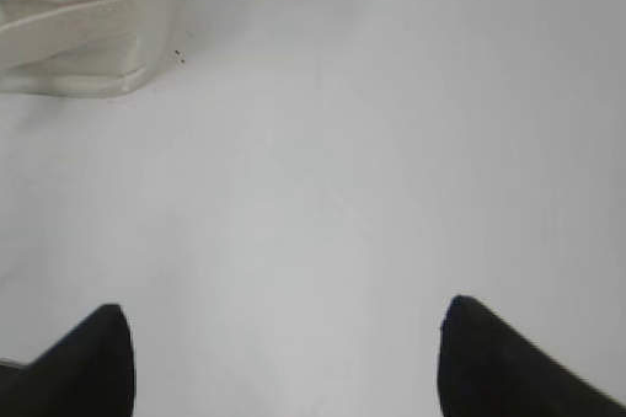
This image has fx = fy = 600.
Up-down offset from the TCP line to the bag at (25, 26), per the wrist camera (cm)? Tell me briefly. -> About 3.6 centimetres up.
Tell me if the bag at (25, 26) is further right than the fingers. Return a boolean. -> False
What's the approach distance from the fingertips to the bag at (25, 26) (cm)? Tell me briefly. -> About 23.6 centimetres along the axis.
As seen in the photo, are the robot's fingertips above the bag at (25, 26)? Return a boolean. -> False.
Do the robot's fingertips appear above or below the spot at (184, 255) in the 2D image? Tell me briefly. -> In the 2D image, the robot's fingertips are below the spot at (184, 255).
